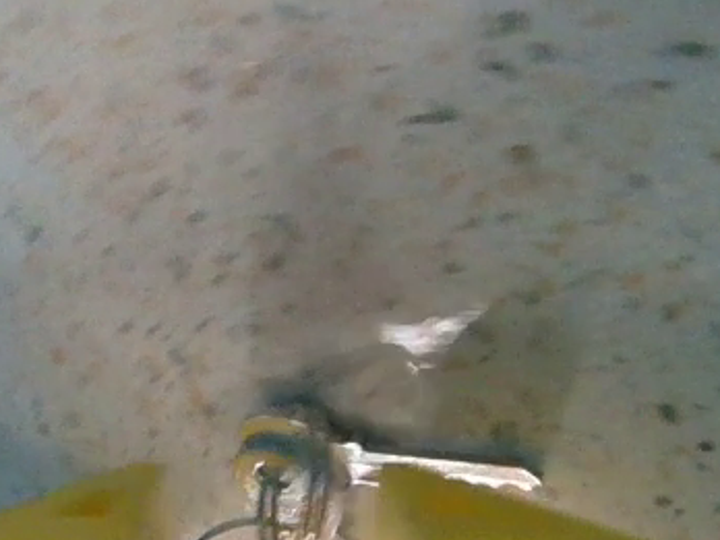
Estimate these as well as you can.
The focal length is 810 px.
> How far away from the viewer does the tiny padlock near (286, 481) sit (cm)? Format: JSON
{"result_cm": 11.0}
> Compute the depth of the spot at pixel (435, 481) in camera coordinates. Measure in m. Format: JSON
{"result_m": 0.085}
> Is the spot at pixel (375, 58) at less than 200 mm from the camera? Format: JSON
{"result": true}
